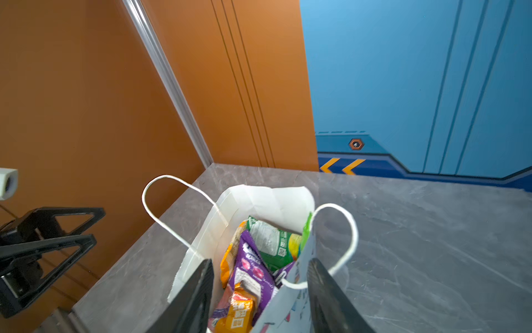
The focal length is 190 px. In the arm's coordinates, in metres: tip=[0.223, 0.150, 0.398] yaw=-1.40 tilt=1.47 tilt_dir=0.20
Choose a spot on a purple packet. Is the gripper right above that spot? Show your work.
Purple packet: at (250, 273)
Going straight down, the gripper lands: below the picture
Error right in the picture ≈ -0.061 m
Error up in the picture ≈ 0.096 m
Picture right, in the arm's axes = (cos(yaw), sin(yaw)) = (cos(-1.40), sin(-1.40)) = (0.170, -0.985)
Picture up, in the arm's axes = (-sin(yaw), cos(yaw)) = (0.985, 0.170)
Move = error right * picture right + error up * picture up = -0.061 * (0.170, -0.985) + 0.096 * (0.985, 0.170) = (0.084, 0.076) m
Target = tip + move = (0.223, 0.150) + (0.084, 0.076) = (0.307, 0.226) m
Distance to move = sqrt(0.084^2 + 0.076^2) = 0.113 m
Lined up (within 0.02 m)? 0.113 >= 0.02, so no
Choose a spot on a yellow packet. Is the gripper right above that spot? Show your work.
Yellow packet: at (228, 260)
Going straight down, the gripper lands: below the picture
Error right in the picture ≈ -0.096 m
Error up in the picture ≈ 0.116 m
Picture right, in the arm's axes = (cos(yaw), sin(yaw)) = (cos(-1.40), sin(-1.40)) = (0.170, -0.985)
Picture up, in the arm's axes = (-sin(yaw), cos(yaw)) = (0.985, 0.170)
Move = error right * picture right + error up * picture up = -0.096 * (0.170, -0.985) + 0.116 * (0.985, 0.170) = (0.098, 0.114) m
Target = tip + move = (0.223, 0.150) + (0.098, 0.114) = (0.321, 0.264) m
Distance to move = sqrt(0.098^2 + 0.114^2) = 0.150 m
Lined up (within 0.02 m)? 0.150 >= 0.02, so no
